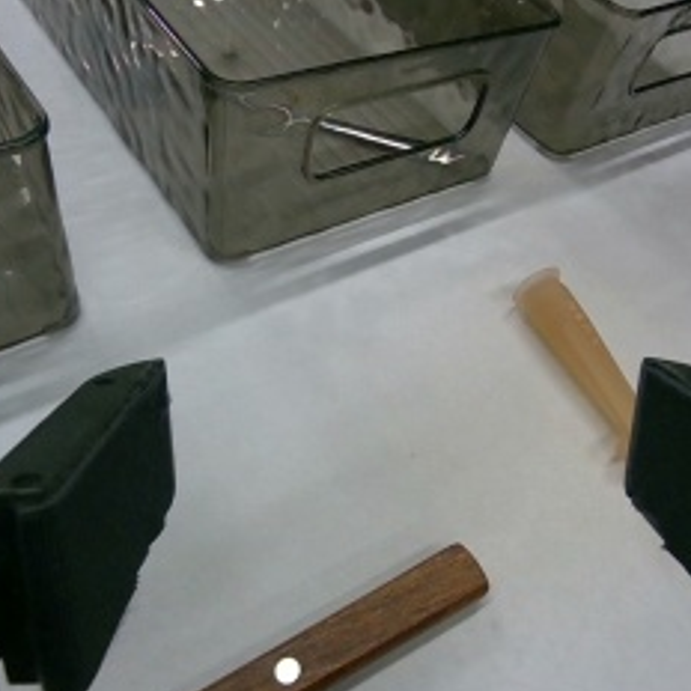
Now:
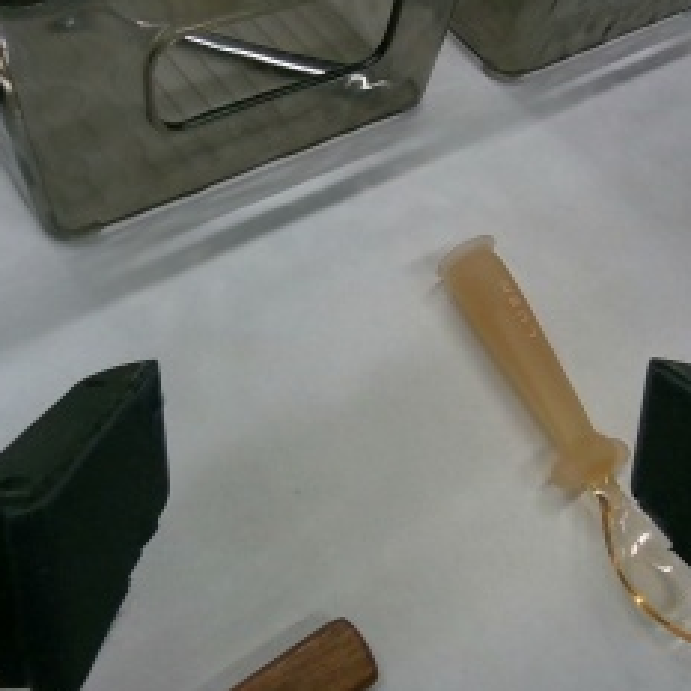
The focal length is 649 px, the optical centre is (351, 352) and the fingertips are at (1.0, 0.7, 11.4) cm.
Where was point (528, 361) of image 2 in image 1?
[593, 365]
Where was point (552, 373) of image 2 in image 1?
[613, 376]
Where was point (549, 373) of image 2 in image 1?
[611, 376]
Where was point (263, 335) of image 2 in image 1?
[379, 339]
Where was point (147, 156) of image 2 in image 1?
[293, 200]
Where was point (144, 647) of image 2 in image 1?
[299, 561]
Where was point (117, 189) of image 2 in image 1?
[265, 225]
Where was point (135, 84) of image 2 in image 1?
[300, 144]
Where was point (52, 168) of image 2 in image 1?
[231, 203]
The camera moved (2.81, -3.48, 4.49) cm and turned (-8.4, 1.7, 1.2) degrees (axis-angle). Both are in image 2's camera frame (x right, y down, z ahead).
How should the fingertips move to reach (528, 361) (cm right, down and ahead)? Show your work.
Same point in image 1: (593, 365)
Lens distortion: small
Without the rotation = (593, 365) rotated by (8.4, -1.7, -1.2) degrees = (572, 265)
Parallax in y = 265 − 361 = -96 px
Pixels from centre = 265 − 352 = -87 px
Depth = (focal length × move down − pixels from centre × move ahead) ÷ parallax = (649 × (-3.48) − (-87) × 4.49) ÷ (-96) = (-2258.52 − (-390.63)) ÷ (-96) = -1867.89 ÷ (-96) = 19.5 cm
Right of the camera = (x − centre x) × depth ÷ focal length = (528 − 351) × 19.5 ÷ 649 = 5.3 cm
Down from the camera = (y − centre y) × depth ÷ focal length = (361 − 352) × 19.5 ÷ 649 = 0.3 cm
Offset = (right, down, depth) − fingertips = (5.3, 0.3, 19.5) − (1.0, 0.7, 11.4) = (4.3, -0.4, 8.1) cm
Between the fingers? no
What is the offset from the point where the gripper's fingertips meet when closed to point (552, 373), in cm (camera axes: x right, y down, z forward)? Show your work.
Same point in image 1: (613, 376)
Lens distortion: small
Without the rotation = (613, 376) rotated by (8.4, -1.7, -1.2) degrees = (592, 276)
Parallax in y = 276 − 373 = -97 px
Pixels from centre = 276 − 352 = -76 px
Depth = (focal length × move down − pixels from centre × move ahead) ÷ parallax = (649 × (-3.48) − (-76) × 4.49) ÷ (-97) = (-2258.52 − (-341.24)) ÷ (-97) = -1917.28 ÷ (-97) = 19.8 cm
Right of the camera = (x − centre x) × depth ÷ focal length = (552 − 351) × 19.8 ÷ 649 = 6.1 cm
Down from the camera = (y − centre y) × depth ÷ focal length = (373 − 352) × 19.8 ÷ 649 = 0.6 cm
Offset = (right, down, depth) − fingertips = (6.1, 0.6, 19.8) − (1.0, 0.7, 11.4) = (5.1, -0.1, 8.4) cm
Between the fingers? no
